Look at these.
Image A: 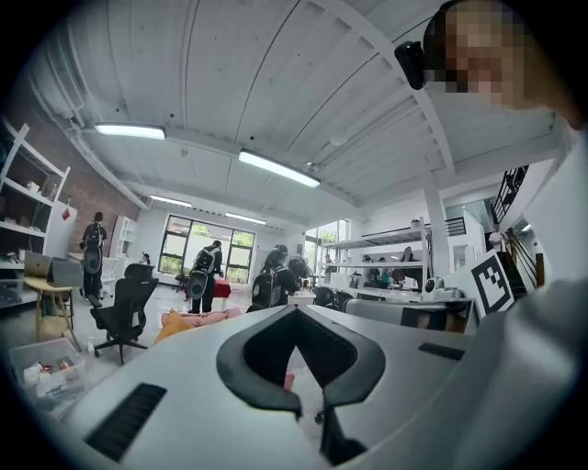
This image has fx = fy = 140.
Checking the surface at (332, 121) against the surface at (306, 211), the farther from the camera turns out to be the surface at (306, 211).
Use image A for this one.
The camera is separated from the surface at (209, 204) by 13.4 ft.
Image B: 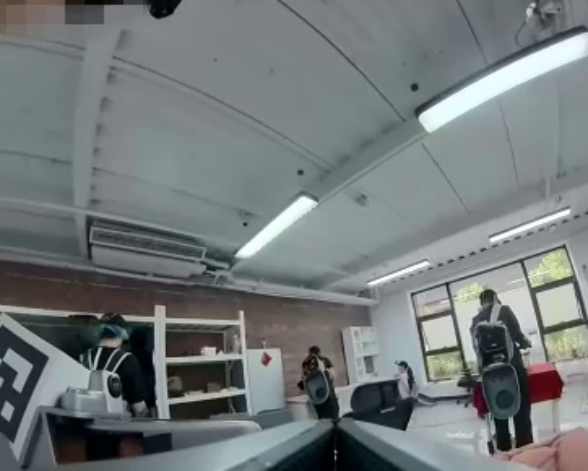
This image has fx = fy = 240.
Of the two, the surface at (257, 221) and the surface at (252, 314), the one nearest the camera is the surface at (257, 221).
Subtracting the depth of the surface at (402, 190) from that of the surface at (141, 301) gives 1.4 ft.
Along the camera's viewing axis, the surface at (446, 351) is 14.0 ft out.
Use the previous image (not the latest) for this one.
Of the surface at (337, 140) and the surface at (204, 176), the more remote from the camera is the surface at (204, 176).
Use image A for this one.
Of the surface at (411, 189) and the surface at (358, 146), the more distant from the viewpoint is the surface at (411, 189).
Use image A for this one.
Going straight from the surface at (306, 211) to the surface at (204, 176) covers 9.0 ft.
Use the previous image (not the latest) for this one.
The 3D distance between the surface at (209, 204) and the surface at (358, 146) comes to 14.5 ft.
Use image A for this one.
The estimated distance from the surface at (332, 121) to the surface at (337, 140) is 1.1 ft.
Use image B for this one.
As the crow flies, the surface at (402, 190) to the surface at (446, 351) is 13.2 ft.
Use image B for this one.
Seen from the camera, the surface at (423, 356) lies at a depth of 14.6 ft.
